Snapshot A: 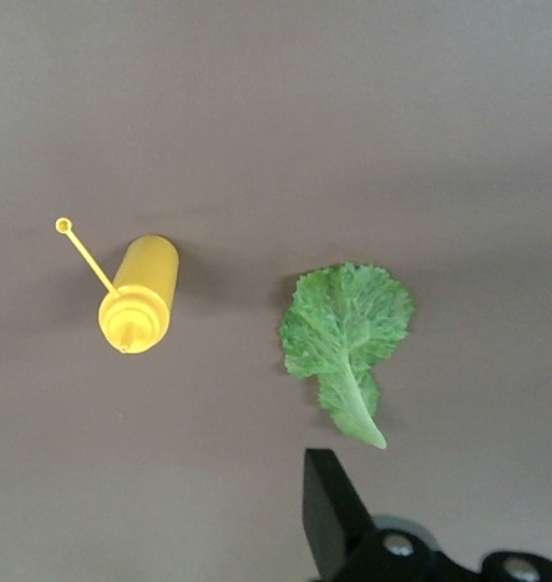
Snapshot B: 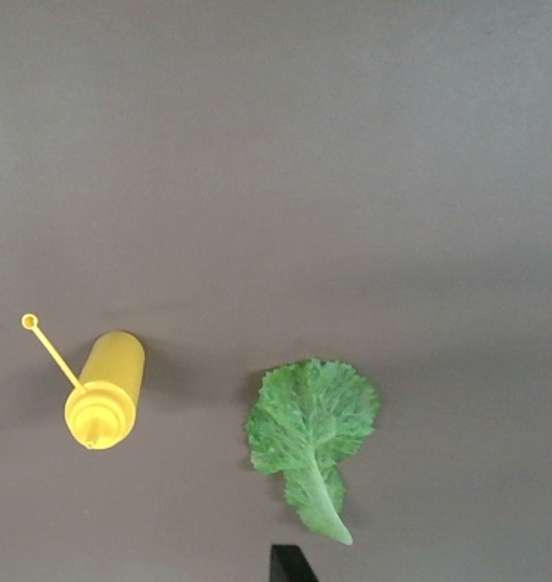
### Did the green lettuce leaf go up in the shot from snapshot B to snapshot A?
yes

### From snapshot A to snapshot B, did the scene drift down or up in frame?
down

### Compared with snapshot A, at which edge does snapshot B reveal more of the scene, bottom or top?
top

